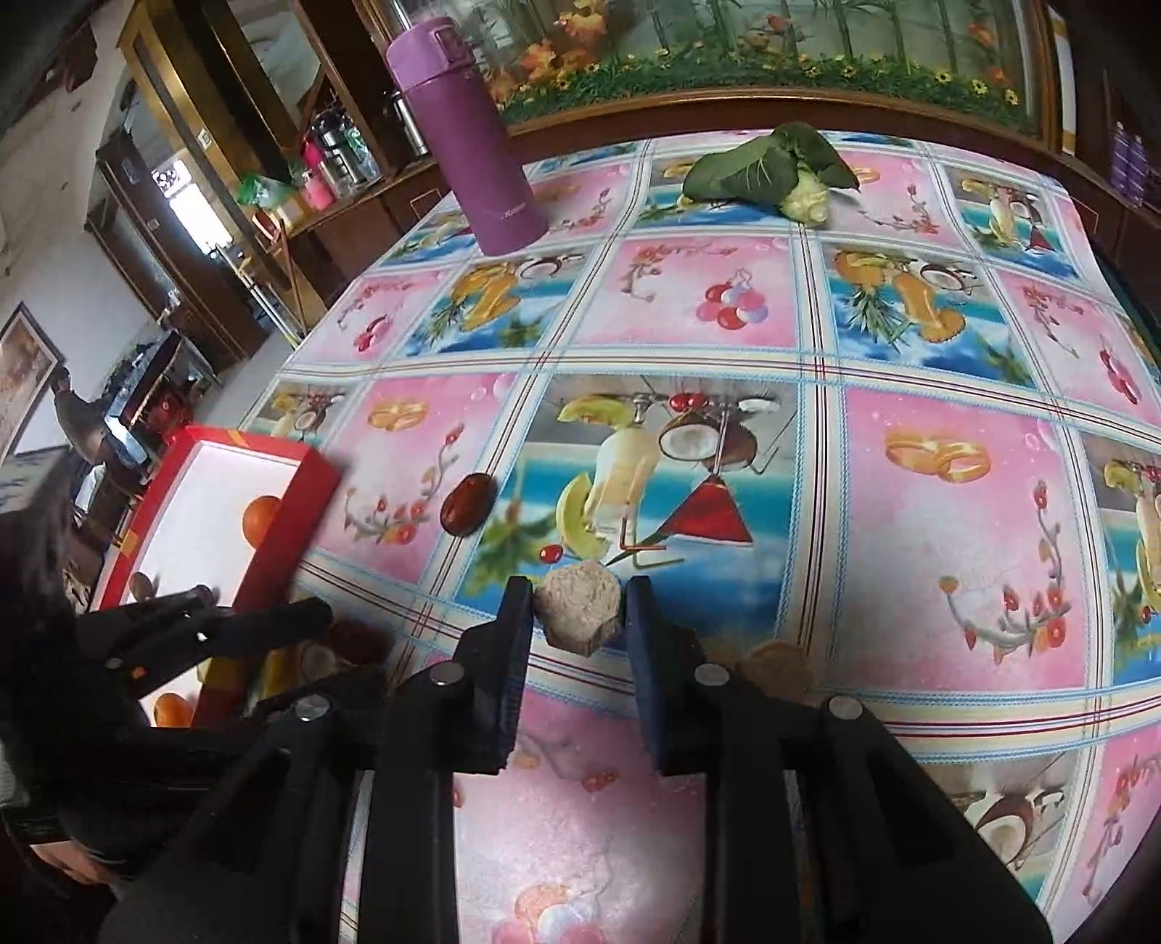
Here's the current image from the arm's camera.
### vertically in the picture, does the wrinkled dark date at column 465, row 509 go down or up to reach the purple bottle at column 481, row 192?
up

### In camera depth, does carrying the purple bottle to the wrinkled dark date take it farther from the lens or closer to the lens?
closer

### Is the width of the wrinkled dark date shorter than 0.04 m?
yes

